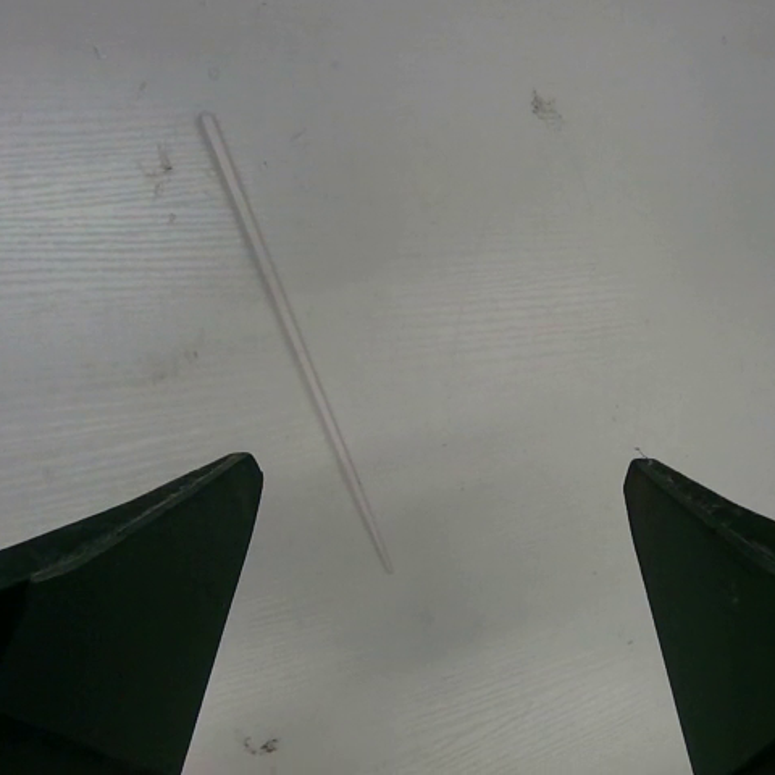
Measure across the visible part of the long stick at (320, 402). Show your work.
True size ≈ 23.2 cm
Endpoints: (204, 113), (389, 573)
Size in the image = √((389 − 204)² + (573 − 113)²) = 496 px
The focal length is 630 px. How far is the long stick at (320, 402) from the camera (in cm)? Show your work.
Depth = focal length × true size / size in the image = 630 × 23.2 / 496 = 29.5 cm
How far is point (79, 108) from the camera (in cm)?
25.8
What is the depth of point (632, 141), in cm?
36.1
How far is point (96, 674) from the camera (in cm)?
8.6
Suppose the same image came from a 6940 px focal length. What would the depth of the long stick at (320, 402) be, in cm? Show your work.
Depth = focal length × true size / size in the image = 6940 × 23.2 / 496 = 324.6 cm
